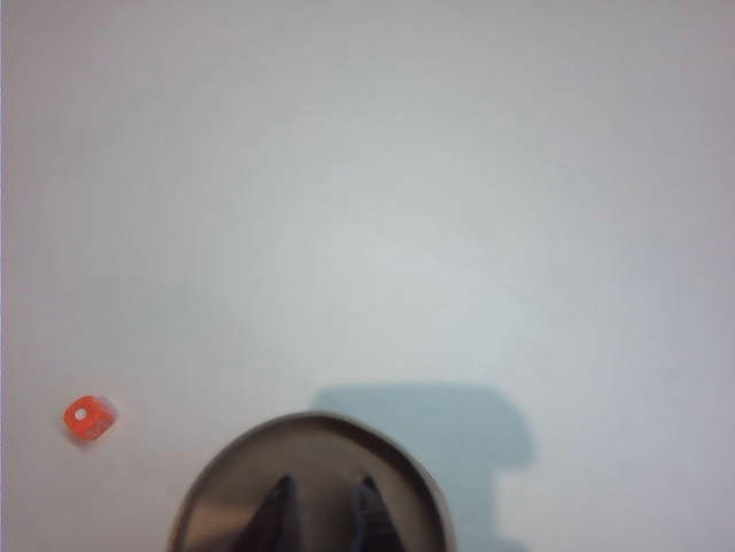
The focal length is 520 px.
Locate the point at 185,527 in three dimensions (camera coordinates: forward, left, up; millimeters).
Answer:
(161, 58, -77)

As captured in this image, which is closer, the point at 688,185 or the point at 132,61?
the point at 688,185

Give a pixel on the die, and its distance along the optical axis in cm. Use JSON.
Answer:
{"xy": [89, 420], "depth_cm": 18.7}

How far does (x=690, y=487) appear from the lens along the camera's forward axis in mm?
187

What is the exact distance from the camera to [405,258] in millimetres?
226

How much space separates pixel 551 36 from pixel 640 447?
21.0 cm

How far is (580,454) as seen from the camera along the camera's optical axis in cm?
19.2

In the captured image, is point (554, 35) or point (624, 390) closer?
point (624, 390)

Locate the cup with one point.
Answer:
(310, 484)

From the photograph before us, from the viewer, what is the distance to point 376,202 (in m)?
0.238

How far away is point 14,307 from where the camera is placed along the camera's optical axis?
0.717 feet

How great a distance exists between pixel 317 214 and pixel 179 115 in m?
0.091

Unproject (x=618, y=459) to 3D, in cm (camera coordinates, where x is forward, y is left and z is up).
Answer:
(19.1, -8.9, -6.7)

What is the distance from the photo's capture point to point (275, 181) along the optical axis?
244 millimetres

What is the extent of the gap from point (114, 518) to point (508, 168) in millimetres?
214

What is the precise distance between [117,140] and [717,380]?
0.283m

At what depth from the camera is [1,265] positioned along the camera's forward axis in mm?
227

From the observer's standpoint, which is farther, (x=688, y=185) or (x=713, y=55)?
(x=713, y=55)

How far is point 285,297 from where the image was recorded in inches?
8.62
